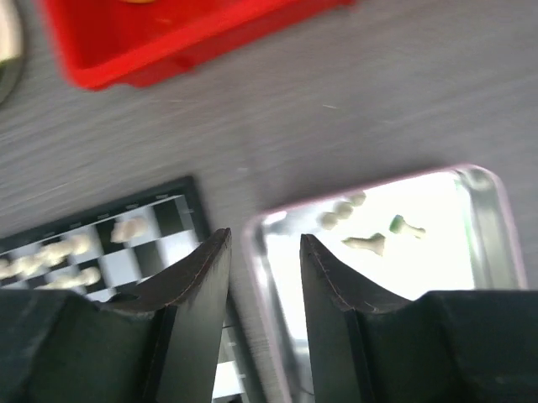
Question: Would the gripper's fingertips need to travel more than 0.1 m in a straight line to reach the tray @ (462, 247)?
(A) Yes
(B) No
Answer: A

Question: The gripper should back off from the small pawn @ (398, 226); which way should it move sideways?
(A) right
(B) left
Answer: B

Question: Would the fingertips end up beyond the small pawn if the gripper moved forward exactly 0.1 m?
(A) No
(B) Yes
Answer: B

